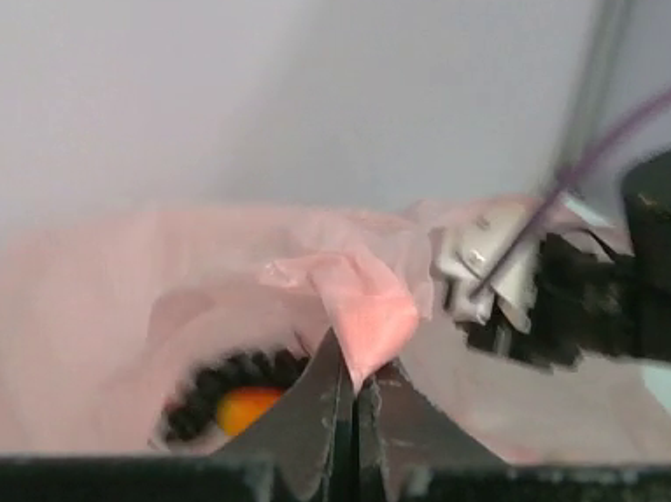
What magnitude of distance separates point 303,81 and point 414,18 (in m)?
0.131

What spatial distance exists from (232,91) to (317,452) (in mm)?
477

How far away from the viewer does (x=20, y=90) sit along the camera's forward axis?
1.386ft

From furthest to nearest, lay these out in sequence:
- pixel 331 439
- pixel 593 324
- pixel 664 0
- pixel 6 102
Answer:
pixel 664 0 → pixel 6 102 → pixel 593 324 → pixel 331 439

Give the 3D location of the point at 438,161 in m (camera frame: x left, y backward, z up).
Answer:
(-0.114, -0.768, 0.101)

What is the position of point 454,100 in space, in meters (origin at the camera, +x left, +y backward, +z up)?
(-0.126, -0.729, 0.161)

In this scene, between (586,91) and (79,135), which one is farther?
(586,91)

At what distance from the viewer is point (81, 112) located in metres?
0.457

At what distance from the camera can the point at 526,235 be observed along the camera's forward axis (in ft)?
1.121

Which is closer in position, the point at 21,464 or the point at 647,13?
the point at 21,464

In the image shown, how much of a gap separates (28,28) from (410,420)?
399 mm

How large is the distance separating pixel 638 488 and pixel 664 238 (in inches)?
12.06

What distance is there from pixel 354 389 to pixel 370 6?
1.721 feet

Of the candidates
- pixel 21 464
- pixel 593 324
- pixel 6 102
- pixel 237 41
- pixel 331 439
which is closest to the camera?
pixel 21 464

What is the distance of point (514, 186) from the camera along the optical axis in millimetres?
919

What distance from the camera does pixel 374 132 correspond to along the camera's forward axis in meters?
0.668

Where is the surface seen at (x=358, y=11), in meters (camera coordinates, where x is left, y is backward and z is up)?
(-0.018, -0.574, 0.201)

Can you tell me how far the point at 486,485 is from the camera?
0.110 feet

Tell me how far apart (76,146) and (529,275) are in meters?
0.309

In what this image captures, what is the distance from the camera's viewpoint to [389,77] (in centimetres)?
64.1

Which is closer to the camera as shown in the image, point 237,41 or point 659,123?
point 237,41

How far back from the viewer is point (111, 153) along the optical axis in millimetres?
487

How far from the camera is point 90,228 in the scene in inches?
19.82
